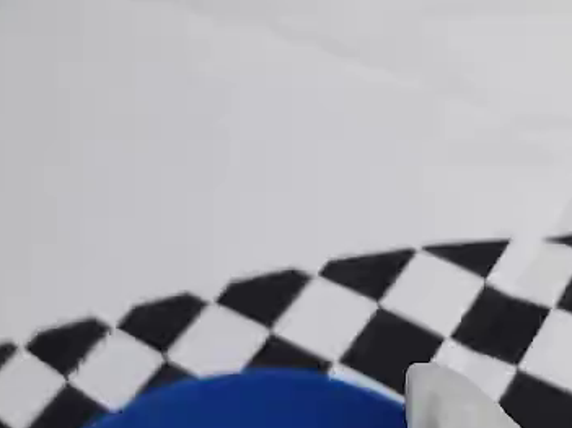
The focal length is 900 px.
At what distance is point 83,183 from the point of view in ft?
0.938

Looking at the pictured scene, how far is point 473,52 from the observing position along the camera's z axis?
29.3 cm

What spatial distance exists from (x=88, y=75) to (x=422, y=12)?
126 millimetres

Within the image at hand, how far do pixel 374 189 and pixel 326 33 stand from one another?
8.2 centimetres

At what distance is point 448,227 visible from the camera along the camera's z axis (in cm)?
24.4

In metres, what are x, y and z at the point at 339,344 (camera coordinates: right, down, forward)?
(0.013, 0.033, 0.224)

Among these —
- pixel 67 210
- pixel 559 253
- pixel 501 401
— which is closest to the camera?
pixel 501 401

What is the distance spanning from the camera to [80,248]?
26.6cm

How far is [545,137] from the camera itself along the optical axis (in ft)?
0.854

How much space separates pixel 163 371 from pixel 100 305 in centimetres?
3.3

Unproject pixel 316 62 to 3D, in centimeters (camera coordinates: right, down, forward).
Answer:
(1.0, -5.2, 30.5)

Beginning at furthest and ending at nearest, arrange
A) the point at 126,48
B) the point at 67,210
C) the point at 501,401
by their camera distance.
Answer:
the point at 126,48
the point at 67,210
the point at 501,401

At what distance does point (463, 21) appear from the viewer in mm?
307

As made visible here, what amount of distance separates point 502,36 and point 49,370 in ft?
0.606

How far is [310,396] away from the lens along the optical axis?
0.175 m

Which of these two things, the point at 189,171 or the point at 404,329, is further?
the point at 189,171

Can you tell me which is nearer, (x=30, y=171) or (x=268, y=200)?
(x=268, y=200)

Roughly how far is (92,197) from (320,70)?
8.8 centimetres

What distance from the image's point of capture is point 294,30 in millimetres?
321

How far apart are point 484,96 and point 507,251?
0.212 feet

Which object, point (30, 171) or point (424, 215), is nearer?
point (424, 215)

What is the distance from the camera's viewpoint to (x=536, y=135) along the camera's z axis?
0.261m

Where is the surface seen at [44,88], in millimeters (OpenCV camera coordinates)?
(-93, -48, 328)
